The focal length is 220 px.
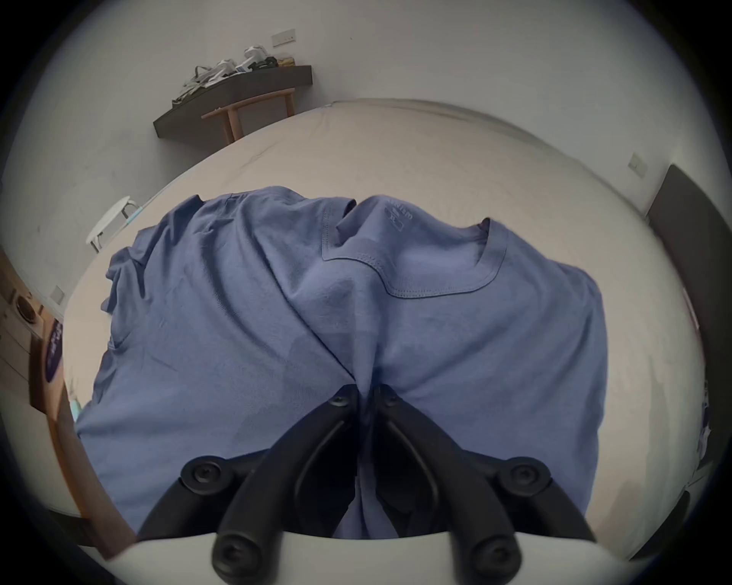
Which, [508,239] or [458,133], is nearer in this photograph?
[508,239]

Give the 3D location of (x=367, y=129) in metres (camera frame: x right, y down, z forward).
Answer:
(0.003, -0.414, 0.445)

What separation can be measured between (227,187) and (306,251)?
10.29 inches

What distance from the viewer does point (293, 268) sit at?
0.16 metres

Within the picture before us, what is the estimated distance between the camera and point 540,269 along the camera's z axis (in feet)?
0.52

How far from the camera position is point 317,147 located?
365mm

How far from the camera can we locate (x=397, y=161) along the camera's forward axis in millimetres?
323

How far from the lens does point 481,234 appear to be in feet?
0.59

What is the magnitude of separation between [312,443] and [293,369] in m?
0.07

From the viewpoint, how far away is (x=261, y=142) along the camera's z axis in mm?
425

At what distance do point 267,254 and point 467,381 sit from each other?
0.589ft

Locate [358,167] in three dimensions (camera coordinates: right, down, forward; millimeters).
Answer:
(-12, -198, 304)

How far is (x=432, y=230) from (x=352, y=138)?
374 mm

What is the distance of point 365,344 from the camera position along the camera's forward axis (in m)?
0.12

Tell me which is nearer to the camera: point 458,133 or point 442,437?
point 442,437

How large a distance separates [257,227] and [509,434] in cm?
26.4

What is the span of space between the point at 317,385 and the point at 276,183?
29.3 cm

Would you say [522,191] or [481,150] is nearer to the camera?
[522,191]

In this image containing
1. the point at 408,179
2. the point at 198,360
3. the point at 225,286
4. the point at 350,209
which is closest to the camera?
the point at 198,360

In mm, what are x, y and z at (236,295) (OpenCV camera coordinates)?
(-103, 2, 153)

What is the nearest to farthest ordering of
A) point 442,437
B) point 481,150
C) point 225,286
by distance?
1. point 442,437
2. point 225,286
3. point 481,150

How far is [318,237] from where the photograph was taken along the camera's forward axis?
17.5 cm

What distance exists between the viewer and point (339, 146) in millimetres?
364
